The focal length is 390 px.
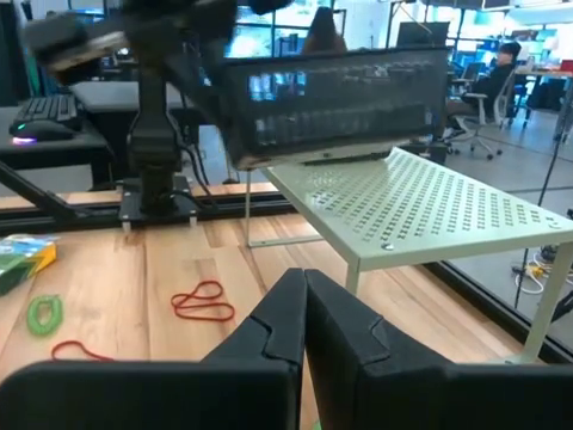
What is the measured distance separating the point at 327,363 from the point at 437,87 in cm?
26.2

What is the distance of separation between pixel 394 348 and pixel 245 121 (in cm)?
20.6

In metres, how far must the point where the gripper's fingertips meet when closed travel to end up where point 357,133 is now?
0.18

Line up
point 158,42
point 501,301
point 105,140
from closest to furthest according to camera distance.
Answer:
1. point 158,42
2. point 501,301
3. point 105,140

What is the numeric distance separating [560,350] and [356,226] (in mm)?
263

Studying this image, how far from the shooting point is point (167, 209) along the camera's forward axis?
0.65m

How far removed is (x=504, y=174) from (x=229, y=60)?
4299 millimetres

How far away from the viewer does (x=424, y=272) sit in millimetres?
561

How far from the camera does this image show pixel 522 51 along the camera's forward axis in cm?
425.3

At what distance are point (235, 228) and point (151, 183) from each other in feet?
0.52

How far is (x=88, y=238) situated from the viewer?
589 mm

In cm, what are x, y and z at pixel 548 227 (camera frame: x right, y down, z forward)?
(22.6, 1.1, 34.0)

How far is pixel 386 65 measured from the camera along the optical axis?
0.27 meters

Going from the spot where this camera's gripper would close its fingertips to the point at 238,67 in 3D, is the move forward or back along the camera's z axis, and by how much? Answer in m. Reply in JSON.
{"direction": "forward", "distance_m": 0.134}

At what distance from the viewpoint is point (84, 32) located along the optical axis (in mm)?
225

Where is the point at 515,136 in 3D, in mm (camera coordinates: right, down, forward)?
(2894, -990, 4979)

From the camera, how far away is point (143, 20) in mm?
229

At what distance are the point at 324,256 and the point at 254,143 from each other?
363 millimetres

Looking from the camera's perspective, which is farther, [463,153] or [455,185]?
[463,153]

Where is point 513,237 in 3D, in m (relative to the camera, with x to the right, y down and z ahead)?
(0.185, 0.018, 0.319)

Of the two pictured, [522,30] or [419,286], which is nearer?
[419,286]

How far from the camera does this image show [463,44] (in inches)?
169.29

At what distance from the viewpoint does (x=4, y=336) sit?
0.38 metres

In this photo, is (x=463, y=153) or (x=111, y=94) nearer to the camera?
(x=111, y=94)

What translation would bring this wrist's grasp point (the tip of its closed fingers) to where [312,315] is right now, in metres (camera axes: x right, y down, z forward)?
(-0.001, 0.002, -0.025)

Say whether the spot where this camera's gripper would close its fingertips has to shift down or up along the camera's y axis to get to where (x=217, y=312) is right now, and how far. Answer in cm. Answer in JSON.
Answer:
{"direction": "down", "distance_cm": 9.4}

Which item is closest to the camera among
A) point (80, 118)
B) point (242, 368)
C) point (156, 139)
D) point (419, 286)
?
point (242, 368)
